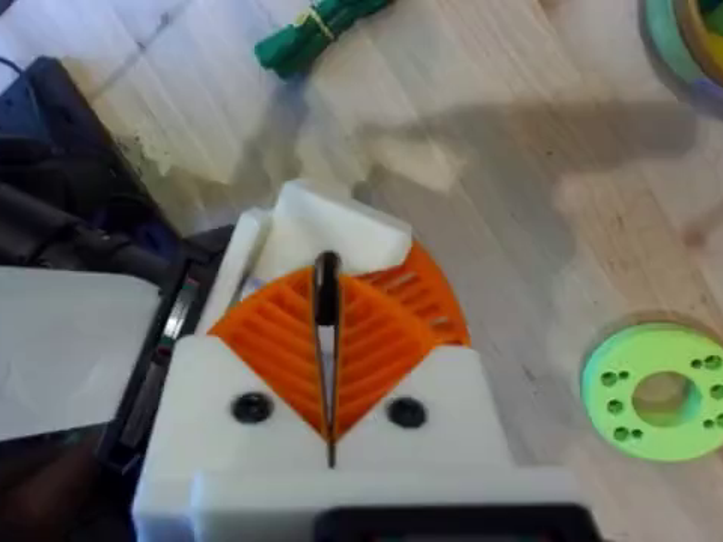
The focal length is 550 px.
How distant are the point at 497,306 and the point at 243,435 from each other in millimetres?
274

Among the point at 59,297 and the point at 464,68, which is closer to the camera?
the point at 59,297

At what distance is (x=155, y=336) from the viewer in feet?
0.675

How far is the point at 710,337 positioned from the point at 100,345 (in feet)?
1.149

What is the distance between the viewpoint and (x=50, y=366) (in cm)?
17.9

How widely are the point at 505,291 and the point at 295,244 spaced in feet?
0.679

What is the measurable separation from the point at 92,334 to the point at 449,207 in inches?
9.60

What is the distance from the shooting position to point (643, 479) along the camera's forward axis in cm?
38.9

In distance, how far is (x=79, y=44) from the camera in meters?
0.386

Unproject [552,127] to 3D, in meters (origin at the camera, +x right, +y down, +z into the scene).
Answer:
(0.116, -0.088, 0.345)

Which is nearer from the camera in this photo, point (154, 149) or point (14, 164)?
point (14, 164)

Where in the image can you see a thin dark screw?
[327, 289]

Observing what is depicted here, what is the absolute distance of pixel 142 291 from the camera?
0.673ft

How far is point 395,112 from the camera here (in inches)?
14.13

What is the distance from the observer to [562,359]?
1.243 feet

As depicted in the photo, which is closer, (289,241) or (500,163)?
(289,241)

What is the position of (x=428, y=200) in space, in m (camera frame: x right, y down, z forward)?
(0.044, -0.047, 0.369)

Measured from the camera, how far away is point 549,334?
14.82 inches
